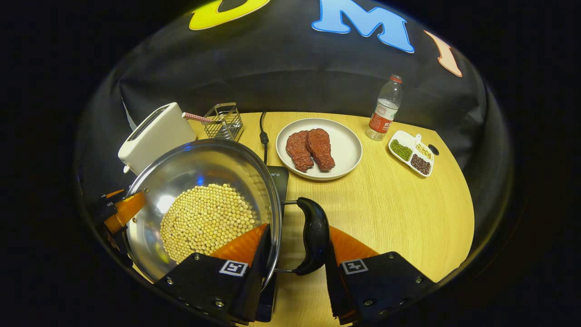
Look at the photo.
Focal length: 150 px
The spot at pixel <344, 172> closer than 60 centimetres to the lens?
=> yes
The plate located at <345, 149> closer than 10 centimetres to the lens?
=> no
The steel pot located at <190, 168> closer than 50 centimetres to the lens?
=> yes
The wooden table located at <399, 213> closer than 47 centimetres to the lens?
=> yes
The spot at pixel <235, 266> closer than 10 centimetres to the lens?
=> yes
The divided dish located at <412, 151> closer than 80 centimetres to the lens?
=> yes
